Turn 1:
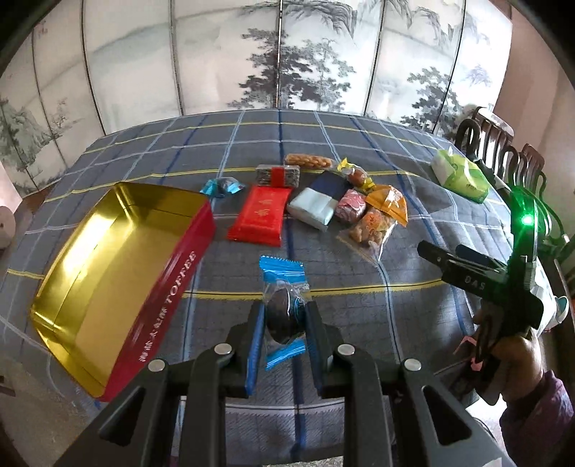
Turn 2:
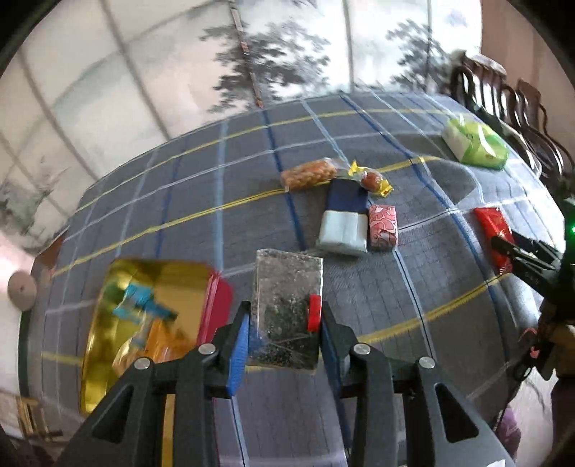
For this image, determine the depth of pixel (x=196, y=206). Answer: approx. 0.324 m
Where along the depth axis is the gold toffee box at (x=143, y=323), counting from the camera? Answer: approx. 0.214 m
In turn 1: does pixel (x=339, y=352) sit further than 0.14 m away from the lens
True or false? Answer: false
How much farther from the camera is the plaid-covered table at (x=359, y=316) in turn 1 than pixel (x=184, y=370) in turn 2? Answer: 0.139 m
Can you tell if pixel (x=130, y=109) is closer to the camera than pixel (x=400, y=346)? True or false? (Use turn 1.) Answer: false
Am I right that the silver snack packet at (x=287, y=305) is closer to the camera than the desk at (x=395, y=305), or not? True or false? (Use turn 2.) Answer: true
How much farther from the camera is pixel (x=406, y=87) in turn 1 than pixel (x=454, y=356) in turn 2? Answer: 0.680 m
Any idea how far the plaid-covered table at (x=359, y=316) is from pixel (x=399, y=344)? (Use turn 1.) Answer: approx. 0.052 m
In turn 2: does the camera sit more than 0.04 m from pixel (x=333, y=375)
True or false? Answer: true
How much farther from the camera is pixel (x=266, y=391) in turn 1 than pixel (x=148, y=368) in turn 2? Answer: 0.096 m
